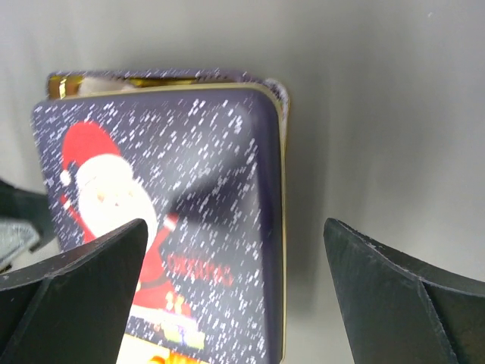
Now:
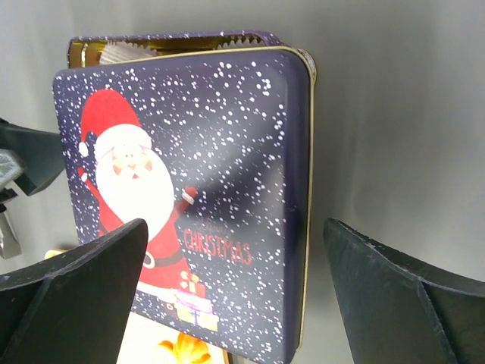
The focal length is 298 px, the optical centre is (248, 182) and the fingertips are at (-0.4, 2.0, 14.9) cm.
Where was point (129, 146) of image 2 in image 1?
[111, 176]
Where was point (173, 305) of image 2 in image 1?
[159, 326]
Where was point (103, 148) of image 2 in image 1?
[85, 177]
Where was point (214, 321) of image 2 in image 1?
[201, 339]
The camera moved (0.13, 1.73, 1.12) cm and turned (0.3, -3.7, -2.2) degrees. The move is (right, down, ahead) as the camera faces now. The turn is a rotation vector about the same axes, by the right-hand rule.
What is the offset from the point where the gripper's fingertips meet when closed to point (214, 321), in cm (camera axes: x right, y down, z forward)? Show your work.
Same point in image 1: (201, 339)
Lens distortion: small, but there's too little parallax to triangulate reliably
Depth by eye ≈ 16.3 cm
Right of the camera = (x - centre x) × depth / focal length = (214 - 248) × 16.3 / 298 = -1.9 cm
Down from the camera = (y - centre y) × depth / focal length = (321 - 182) × 16.3 / 298 = 7.6 cm
From the fingertips = (right, down, depth) - fingertips = (-1.9, 7.6, 16.3) - (-0.4, 2.0, 14.9) = (-1.5, 5.6, 1.4) cm
Between the fingers? no
